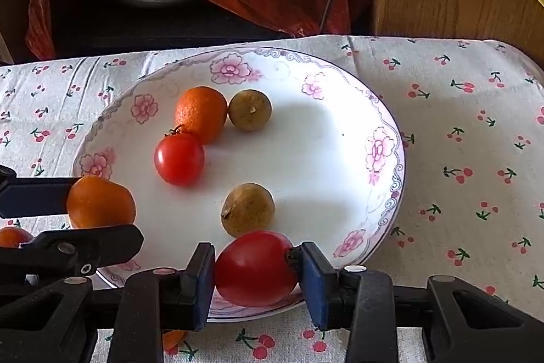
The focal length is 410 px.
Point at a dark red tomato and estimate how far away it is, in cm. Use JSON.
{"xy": [254, 274], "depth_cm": 12.7}
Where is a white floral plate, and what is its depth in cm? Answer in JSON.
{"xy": [327, 155], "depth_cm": 23.5}
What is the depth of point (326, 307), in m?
0.10
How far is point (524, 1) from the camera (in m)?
0.26
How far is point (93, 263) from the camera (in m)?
0.15
